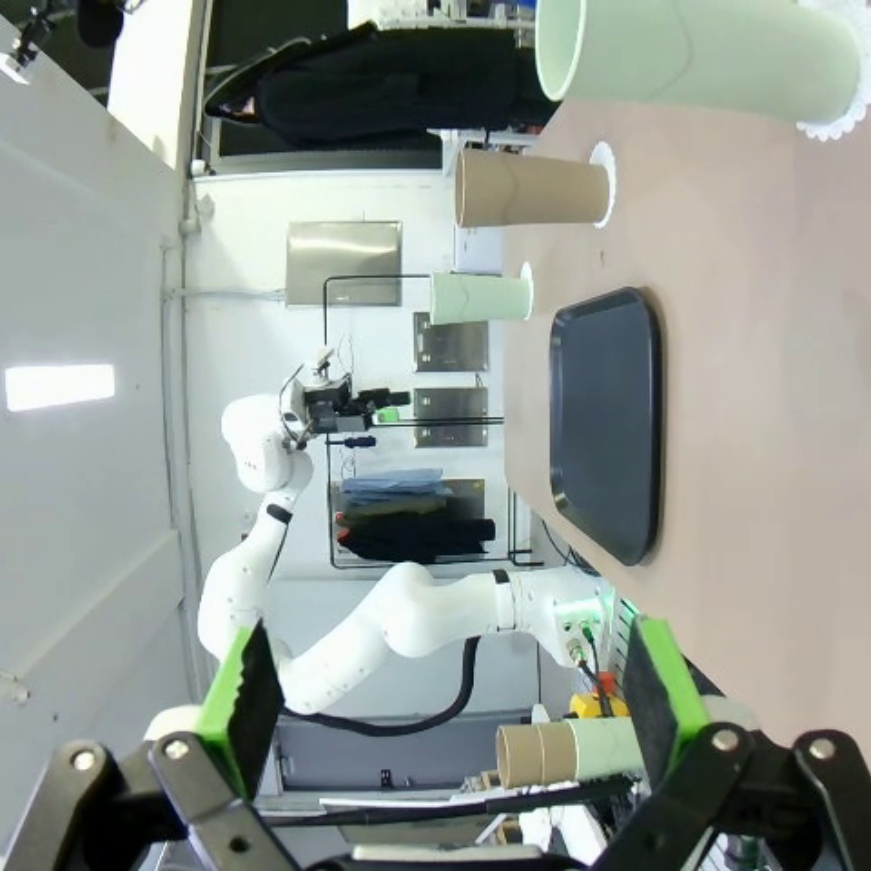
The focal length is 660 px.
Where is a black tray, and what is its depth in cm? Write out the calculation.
Pixel: (606, 421)
Opposite edges: (606, 294), (606, 550)
Apparent size = 550 - 294 = 256 px
Real size ~ 26.5 cm
Depth = focal length * real size / apparent size = 660 * 26.5 / 256 = 68.3 cm
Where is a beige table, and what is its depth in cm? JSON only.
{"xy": [831, 418], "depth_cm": 32.0}
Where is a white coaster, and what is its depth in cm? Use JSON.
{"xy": [859, 73], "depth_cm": 25.0}
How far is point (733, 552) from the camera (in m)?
0.436
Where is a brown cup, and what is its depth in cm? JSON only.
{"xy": [528, 189], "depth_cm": 63.0}
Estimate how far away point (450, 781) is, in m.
4.858
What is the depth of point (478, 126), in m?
2.389
